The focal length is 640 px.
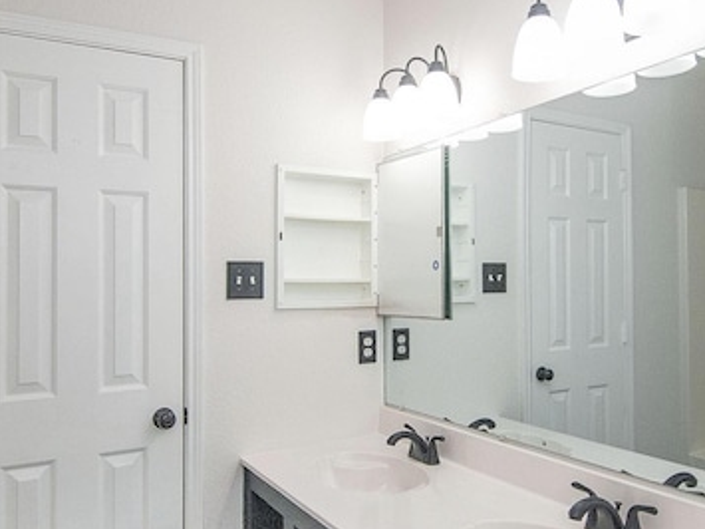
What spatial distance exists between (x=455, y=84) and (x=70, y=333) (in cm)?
141

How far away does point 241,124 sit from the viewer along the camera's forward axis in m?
2.26

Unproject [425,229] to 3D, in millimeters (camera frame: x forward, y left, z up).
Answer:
(2140, -253, 115)

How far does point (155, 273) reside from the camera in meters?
2.12

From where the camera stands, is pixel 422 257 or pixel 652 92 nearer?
pixel 652 92

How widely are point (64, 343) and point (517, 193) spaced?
1412 millimetres

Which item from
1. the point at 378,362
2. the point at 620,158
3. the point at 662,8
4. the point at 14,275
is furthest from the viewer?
the point at 378,362

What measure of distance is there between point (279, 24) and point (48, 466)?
161 centimetres

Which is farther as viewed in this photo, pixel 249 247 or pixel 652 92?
pixel 249 247

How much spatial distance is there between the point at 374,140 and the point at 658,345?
128 centimetres

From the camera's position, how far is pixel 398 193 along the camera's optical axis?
232cm

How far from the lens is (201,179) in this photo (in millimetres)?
2183

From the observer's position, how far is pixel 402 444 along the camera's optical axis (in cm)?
223

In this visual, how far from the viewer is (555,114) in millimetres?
1693

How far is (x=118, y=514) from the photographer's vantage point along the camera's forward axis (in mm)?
2044

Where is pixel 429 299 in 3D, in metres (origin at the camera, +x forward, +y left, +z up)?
(2.10, -0.26, -0.12)

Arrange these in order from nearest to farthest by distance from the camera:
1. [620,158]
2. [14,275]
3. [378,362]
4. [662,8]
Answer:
[662,8] → [620,158] → [14,275] → [378,362]

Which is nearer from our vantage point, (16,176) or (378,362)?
(16,176)

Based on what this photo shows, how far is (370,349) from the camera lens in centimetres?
242

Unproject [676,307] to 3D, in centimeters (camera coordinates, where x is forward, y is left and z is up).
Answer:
(137, -73, -10)

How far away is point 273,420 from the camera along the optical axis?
2.26 m

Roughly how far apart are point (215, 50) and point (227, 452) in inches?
53.0

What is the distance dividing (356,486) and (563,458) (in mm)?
766
